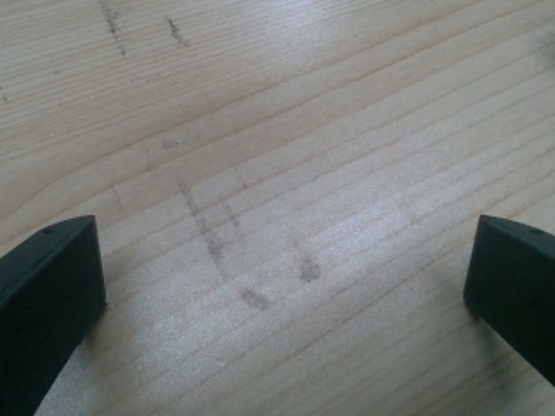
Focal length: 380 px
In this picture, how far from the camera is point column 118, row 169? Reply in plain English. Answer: In camera coordinates, point column 118, row 169 has a depth of 11.4 centimeters.
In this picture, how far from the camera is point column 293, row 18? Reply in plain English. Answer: In camera coordinates, point column 293, row 18 has a depth of 14.8 centimeters.
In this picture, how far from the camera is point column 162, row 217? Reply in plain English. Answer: In camera coordinates, point column 162, row 217 has a depth of 11.0 centimeters.
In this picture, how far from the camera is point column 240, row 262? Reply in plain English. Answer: In camera coordinates, point column 240, row 262 has a depth of 10.6 centimeters.
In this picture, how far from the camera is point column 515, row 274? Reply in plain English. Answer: In camera coordinates, point column 515, row 274 has a depth of 7.6 centimeters.
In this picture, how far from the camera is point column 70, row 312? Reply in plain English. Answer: In camera coordinates, point column 70, row 312 has a depth of 7.0 centimeters.
